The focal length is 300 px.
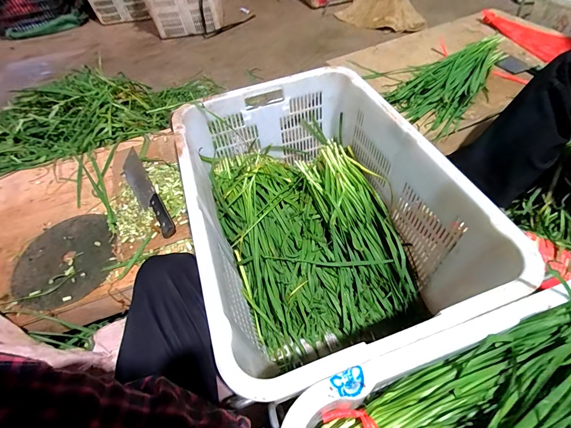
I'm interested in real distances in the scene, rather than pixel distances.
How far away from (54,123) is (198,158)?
467mm

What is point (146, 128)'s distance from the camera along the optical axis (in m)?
0.859

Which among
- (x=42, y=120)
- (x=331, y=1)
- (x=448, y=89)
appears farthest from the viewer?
(x=331, y=1)

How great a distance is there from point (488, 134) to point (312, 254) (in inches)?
19.09

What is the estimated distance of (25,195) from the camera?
0.699 m

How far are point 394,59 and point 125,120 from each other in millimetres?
831

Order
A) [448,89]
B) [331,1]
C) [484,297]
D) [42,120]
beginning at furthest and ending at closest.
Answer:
1. [331,1]
2. [42,120]
3. [448,89]
4. [484,297]

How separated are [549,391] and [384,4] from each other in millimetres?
1724

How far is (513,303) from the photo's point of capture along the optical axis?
376mm

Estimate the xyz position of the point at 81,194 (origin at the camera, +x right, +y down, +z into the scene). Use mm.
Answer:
(-466, -44, 683)

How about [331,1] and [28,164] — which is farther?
[331,1]

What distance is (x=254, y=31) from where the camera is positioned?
159.3 centimetres

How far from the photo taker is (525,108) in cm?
60.3

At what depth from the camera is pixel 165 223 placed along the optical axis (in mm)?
580

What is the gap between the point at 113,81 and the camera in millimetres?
907

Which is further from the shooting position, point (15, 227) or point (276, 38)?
point (276, 38)

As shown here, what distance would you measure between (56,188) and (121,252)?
0.290 metres

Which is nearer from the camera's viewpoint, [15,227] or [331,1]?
[15,227]

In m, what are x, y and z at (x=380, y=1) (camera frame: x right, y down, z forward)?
(0.483, -1.078, 1.517)

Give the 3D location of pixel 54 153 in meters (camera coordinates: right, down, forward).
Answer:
(-0.606, -0.160, 0.787)

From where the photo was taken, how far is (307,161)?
92.5cm

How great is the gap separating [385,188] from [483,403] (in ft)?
1.560

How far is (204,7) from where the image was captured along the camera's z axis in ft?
5.004
